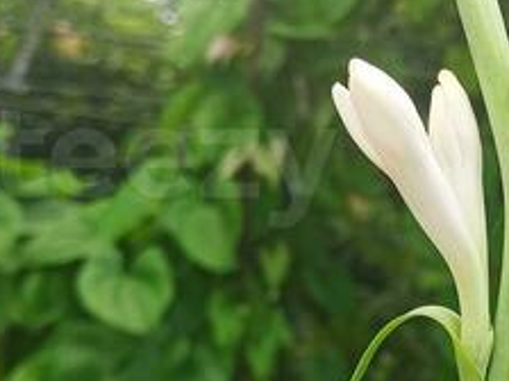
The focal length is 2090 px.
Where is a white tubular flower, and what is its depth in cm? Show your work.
Pixel: (430, 175)
Edge pixels: (364, 60), (485, 363)
Apparent span = √((485 − 364)² + (363 − 60)²) = 326 px
Real span ≈ 6.2 cm
Depth = focal length × real span ÷ apparent span = 2090 × 6.2 ÷ 326 = 39.7 cm
